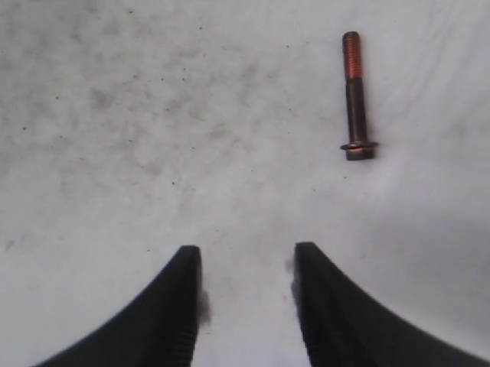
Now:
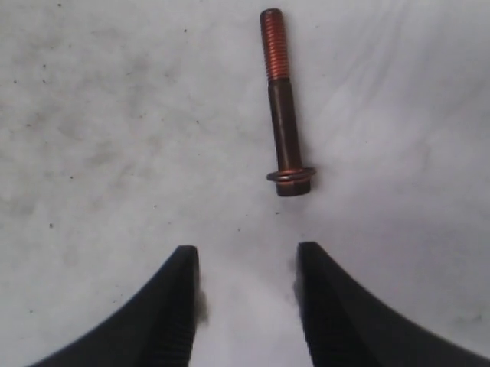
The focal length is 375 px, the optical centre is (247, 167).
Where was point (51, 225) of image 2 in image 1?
[173, 183]
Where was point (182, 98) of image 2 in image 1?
[280, 92]
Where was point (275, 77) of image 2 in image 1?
[351, 77]
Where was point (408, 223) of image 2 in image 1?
[449, 190]
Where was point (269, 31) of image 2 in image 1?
[349, 46]
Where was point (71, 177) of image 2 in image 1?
[193, 148]
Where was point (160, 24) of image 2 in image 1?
[269, 41]
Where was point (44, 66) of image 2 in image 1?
[184, 69]
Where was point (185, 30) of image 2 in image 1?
[287, 46]
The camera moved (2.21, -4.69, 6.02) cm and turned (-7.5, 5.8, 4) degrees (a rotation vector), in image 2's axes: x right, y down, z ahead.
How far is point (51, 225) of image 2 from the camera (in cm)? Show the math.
In image 1: (173, 183)
Lens distortion: small
Without the rotation = (173, 183) rotated by (7.5, -5.8, -4) degrees = (132, 140)
Disparity in y = 140 − 225 = -85 px
Pixels from centre = 140 − 167 = -27 px
Depth = (focal length × move down − pixels from centre × move ahead) / disparity = (375 × (-4.69) − (-27) × 6.02) / (-85) = (-1758.75 − (-162.54)) / (-85) = -1596.21 / (-85) = 18.8 cm
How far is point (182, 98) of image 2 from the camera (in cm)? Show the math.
In image 1: (280, 92)
Lens distortion: small
Without the rotation = (280, 92) rotated by (7.5, -5.8, -4) degrees = (235, 39)
Disparity in y = 39 − 98 = -59 px
Pixels from centre = 39 − 167 = -128 px
Depth = (focal length × move down − pixels from centre × move ahead) / disparity = (375 × (-4.69) − (-128) × 6.02) / (-59) = (-1758.75 − (-770.56)) / (-59) = -988.19 / (-59) = 16.7 cm
